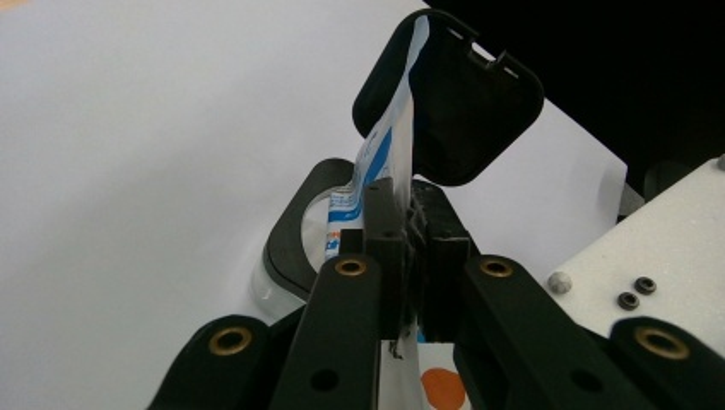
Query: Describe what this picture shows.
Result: A black robotic gripper holds a thin white and blue packet over a clear container with an open black lid on a white surface.
Query: Quick one: depth of pixel [21, 281]? I need it in centimetres. Tell me briefly.
Result: 19 centimetres, roughly.
Query: Given the spot at [448, 94] and pixel [36, 77], return the one closer to the camera. Tell me briefly.
Result: The spot at [448, 94], by the look of it.
Query: What's the z-distance of pixel [300, 171] from the camera? I need it in centimetres. Tell me briefly.
Result: Around 28 centimetres.
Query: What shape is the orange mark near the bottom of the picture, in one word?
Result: Round
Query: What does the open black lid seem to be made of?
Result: It seems to be made of plastic.
